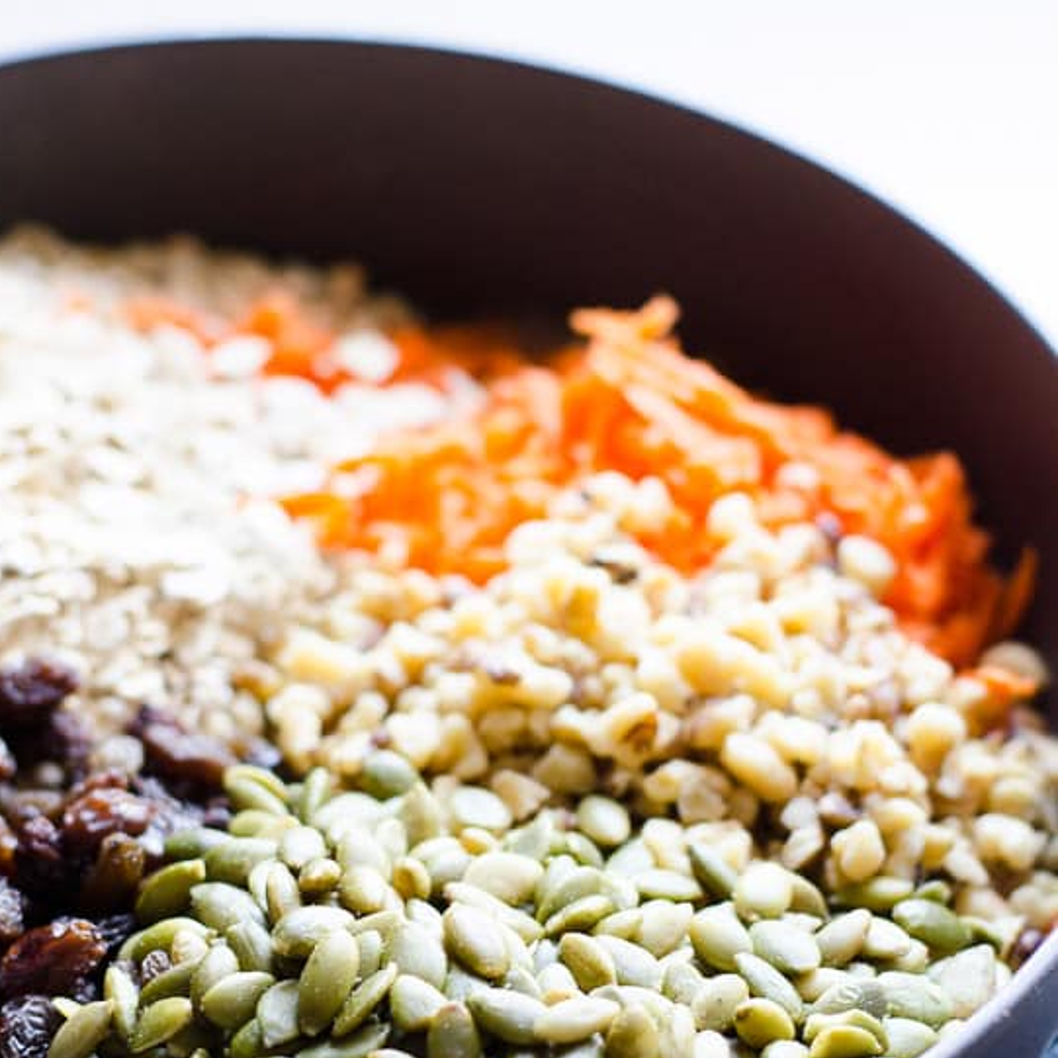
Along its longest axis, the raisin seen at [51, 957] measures 0.014m.
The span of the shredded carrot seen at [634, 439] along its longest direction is 0.149m.
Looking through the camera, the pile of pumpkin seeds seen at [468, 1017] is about 0.379m away.
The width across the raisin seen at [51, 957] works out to 0.009m.
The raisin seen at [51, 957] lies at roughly 0.400m from the camera.
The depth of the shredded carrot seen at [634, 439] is 0.482m.
